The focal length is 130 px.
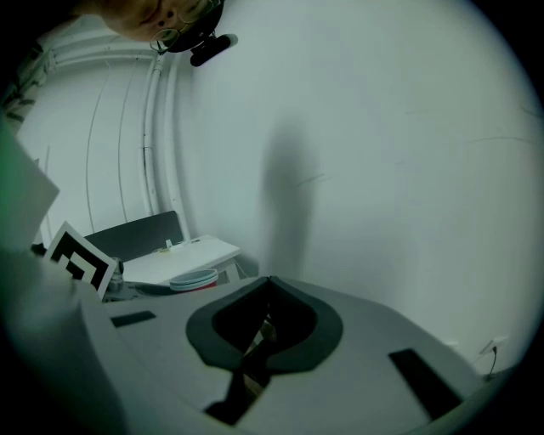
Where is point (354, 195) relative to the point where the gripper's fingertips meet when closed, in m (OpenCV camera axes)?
(0.210, -0.107, 0.178)

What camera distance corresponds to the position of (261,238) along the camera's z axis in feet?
2.008

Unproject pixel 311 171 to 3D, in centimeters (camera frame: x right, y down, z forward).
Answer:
(11.5, -13.4, 35.0)

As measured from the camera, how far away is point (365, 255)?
0.966 ft

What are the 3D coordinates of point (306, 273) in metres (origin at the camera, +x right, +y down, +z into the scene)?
(0.134, 0.212, 0.464)

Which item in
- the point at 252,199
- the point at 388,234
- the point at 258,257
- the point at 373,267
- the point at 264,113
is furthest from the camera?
the point at 258,257

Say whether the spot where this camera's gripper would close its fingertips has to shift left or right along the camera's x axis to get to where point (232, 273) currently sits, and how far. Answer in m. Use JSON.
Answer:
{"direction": "left", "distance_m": 0.165}

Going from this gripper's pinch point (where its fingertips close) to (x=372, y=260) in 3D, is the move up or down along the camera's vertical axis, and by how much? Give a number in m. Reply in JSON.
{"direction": "down", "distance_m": 0.060}

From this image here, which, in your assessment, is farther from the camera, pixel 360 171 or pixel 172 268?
pixel 172 268

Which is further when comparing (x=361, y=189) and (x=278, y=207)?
(x=278, y=207)

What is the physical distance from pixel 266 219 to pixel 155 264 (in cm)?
60.7

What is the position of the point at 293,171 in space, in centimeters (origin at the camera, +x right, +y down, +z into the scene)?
(7.1, -14.8, 39.2)

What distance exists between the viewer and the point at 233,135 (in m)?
0.568

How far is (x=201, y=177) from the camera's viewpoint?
101.5 cm

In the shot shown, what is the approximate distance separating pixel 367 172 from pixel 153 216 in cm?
113.9

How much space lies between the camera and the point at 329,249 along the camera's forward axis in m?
0.371

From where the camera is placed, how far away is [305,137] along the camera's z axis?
0.330 meters

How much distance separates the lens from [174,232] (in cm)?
81.2

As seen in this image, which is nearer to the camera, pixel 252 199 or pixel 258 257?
pixel 252 199

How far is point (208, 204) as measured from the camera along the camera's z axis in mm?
1029

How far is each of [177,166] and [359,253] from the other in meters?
1.319

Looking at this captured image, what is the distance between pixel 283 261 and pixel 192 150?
1196 mm

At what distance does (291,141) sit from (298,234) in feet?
1.017

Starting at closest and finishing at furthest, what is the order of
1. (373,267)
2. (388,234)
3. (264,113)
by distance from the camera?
(388,234) < (373,267) < (264,113)

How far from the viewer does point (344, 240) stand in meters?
0.329

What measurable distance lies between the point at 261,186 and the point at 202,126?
2.658 ft

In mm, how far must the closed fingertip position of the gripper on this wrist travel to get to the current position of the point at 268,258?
532
